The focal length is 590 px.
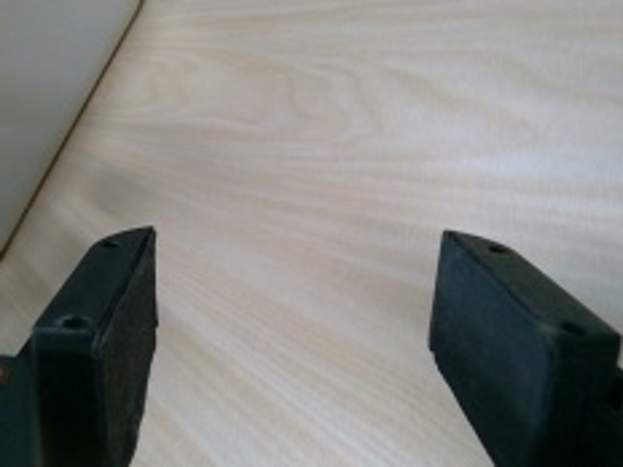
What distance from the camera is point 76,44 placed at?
395 millimetres

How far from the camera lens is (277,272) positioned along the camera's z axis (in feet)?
0.701

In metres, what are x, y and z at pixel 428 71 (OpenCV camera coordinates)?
(0.039, -0.056, 0.207)

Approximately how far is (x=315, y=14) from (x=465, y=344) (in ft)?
0.694

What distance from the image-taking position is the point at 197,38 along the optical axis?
0.339m

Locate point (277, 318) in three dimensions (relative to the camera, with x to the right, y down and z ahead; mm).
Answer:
(-12, 29, 204)

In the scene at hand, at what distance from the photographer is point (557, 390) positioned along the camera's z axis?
0.239 feet

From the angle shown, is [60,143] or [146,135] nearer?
[146,135]

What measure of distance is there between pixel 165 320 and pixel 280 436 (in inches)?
3.43

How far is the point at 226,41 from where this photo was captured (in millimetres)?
314

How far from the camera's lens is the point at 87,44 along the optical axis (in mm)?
401

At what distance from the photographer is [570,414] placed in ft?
0.242

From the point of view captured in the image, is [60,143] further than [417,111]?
Yes

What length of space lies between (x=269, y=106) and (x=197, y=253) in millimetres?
74

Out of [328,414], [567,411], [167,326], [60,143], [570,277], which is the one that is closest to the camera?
[567,411]

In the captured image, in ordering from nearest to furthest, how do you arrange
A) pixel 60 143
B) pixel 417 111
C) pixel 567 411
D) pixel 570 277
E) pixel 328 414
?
pixel 567 411, pixel 570 277, pixel 328 414, pixel 417 111, pixel 60 143

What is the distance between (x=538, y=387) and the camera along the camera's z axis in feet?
0.243

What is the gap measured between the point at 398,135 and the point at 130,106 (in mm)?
223

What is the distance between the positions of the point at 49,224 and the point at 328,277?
256 millimetres

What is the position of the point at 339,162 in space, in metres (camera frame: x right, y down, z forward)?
(0.010, -0.026, 0.217)

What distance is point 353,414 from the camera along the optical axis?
0.169 metres
